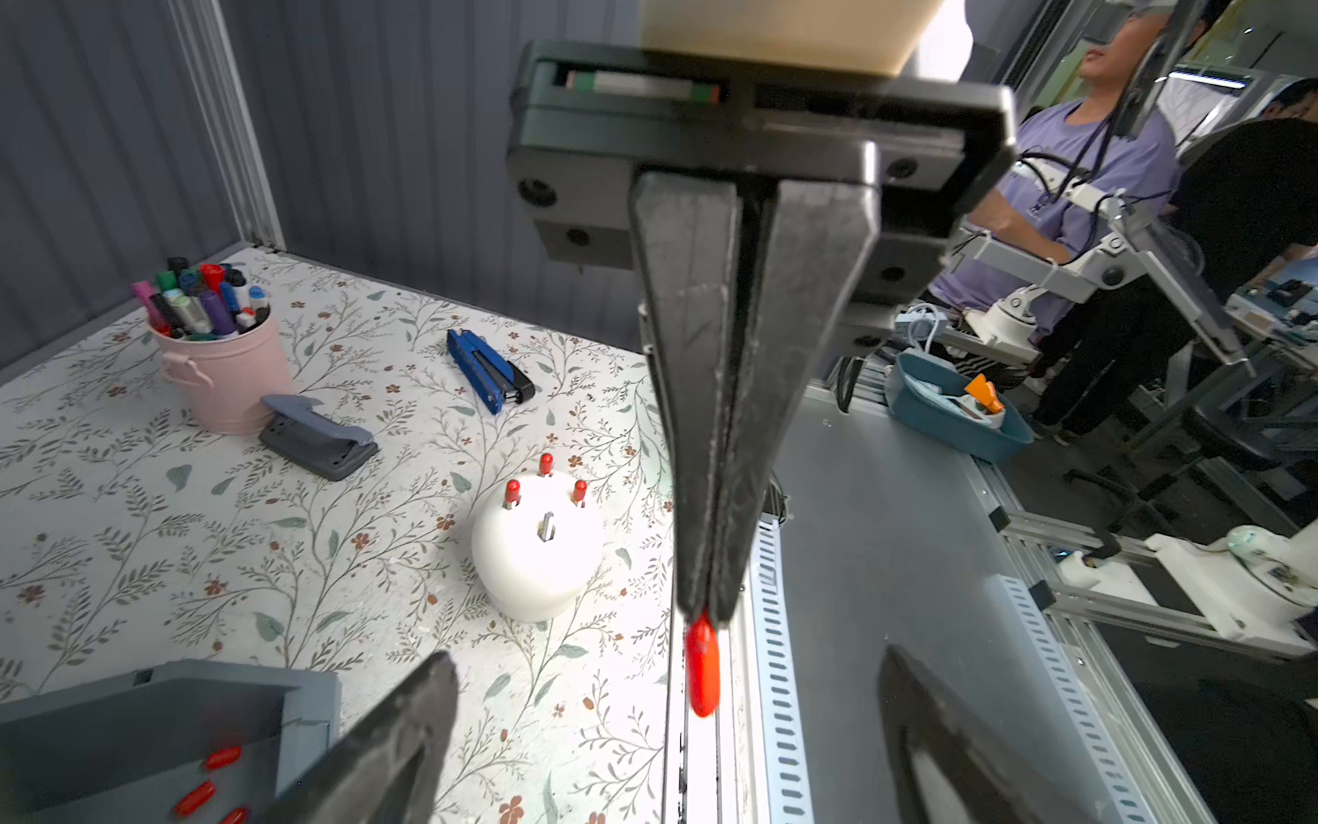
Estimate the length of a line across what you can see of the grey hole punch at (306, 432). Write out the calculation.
Physical span ~ 11.6 cm
Opposite edges: (275, 413), (361, 465)
Span in pixels = sqrt((361 - 275)**2 + (465 - 413)**2) = 100 px
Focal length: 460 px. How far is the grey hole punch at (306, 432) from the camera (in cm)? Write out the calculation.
Distance = focal length * physical span / span in pixels = 460 * 11.6 / 100 = 53.4 cm
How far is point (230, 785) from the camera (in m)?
0.313
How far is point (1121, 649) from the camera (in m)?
0.610
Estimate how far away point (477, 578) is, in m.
0.456
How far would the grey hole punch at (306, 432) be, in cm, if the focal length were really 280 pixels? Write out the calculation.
Distance = focal length * physical span / span in pixels = 280 * 11.6 / 100 = 32.5 cm
